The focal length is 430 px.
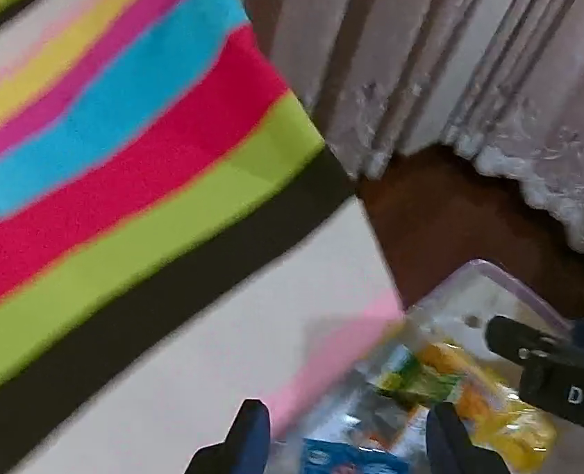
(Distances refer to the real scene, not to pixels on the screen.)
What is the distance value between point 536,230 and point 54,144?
5.707ft

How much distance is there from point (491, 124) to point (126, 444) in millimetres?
1719

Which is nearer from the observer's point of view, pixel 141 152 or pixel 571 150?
pixel 141 152

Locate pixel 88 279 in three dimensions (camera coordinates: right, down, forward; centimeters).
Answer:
(-11.5, 2.0, 21.9)

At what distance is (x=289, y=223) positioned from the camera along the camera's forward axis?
0.276m

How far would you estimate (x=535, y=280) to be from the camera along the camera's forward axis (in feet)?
4.414

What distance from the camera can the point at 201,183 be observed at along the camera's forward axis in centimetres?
28.5

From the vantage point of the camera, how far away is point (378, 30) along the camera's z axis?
82.0 cm

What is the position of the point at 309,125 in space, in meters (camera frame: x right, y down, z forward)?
(0.011, -0.079, 0.295)

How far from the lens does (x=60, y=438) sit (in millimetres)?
158

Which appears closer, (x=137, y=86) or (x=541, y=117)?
(x=137, y=86)

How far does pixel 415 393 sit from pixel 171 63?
1.057ft

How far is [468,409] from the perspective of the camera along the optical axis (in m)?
0.299

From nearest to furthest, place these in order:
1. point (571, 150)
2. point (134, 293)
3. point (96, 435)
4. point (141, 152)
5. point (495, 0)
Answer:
point (96, 435)
point (134, 293)
point (141, 152)
point (495, 0)
point (571, 150)

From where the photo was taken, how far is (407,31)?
844mm

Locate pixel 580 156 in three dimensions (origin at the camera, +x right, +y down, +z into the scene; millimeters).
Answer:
(1075, -351, 1340)

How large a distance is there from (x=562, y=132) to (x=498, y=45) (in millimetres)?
415

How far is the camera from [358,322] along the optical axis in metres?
0.241

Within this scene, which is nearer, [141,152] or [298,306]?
[298,306]

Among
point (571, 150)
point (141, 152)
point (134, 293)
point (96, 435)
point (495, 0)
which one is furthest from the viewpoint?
point (571, 150)

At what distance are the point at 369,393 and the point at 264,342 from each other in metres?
0.156

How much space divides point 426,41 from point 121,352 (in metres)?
1.034

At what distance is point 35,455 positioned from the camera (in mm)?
149
